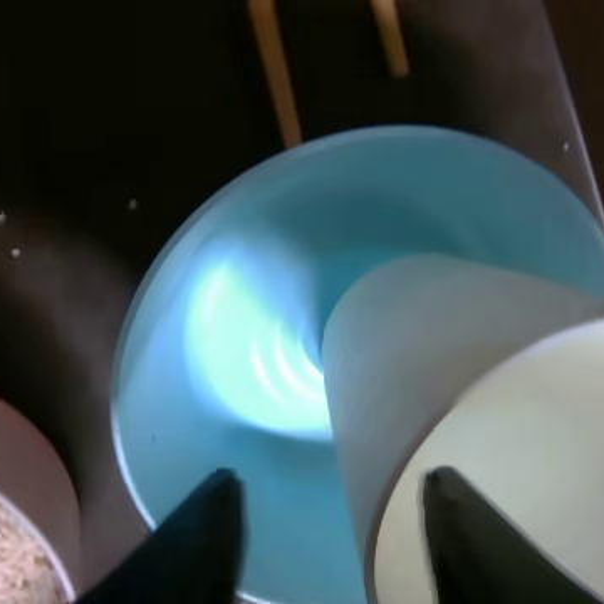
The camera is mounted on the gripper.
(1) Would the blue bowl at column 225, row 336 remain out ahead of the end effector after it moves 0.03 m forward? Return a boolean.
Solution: True
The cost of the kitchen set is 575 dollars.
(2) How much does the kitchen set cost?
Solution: The kitchen set costs 575 dollars.
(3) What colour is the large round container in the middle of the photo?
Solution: It is light blue.
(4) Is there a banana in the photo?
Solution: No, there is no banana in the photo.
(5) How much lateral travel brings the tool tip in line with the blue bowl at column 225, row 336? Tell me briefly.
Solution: Maybe 0.027 m to the left.
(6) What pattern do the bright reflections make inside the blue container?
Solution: The bright reflections form curved, ring-like lines.
